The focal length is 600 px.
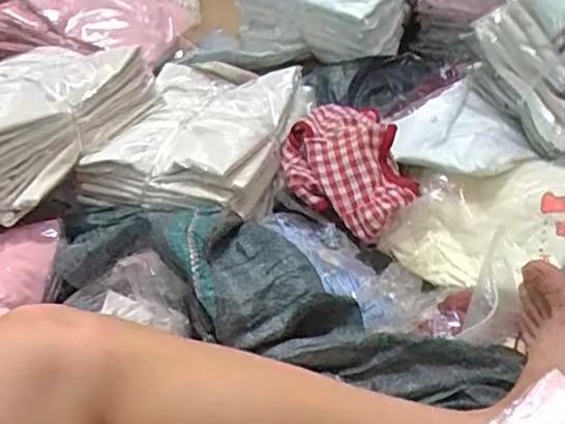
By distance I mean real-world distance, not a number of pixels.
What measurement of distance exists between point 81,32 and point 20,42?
4.75 inches

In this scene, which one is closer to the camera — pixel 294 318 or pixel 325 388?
pixel 325 388

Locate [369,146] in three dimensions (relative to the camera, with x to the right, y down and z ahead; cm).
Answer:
(10.6, -8.0, 72.2)

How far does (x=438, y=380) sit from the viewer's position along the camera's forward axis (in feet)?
1.751

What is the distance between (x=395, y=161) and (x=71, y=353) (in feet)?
1.517

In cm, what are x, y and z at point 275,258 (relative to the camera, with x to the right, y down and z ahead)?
(-0.6, 4.4, 56.5)

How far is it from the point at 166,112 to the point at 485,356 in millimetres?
510

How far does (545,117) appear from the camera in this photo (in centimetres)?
76.0

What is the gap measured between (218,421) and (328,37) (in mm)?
785

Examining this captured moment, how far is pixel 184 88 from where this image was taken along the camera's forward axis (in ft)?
2.881

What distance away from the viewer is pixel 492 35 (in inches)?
30.04

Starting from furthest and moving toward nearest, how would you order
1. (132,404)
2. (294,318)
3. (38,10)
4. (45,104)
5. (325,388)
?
(38,10)
(45,104)
(294,318)
(325,388)
(132,404)

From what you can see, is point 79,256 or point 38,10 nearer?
point 79,256

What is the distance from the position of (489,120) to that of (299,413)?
0.533 m

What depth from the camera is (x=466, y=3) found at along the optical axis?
39.24 inches

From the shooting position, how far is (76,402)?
0.413 meters

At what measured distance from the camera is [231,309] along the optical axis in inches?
20.28

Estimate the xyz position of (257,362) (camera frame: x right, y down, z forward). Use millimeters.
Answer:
(-20, 122, 482)

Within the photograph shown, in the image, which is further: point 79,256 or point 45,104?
point 45,104

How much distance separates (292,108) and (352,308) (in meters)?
0.367

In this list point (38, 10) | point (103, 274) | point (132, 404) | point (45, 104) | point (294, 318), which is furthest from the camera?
point (38, 10)

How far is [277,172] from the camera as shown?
2.537ft

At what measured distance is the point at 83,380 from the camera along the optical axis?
16.51 inches
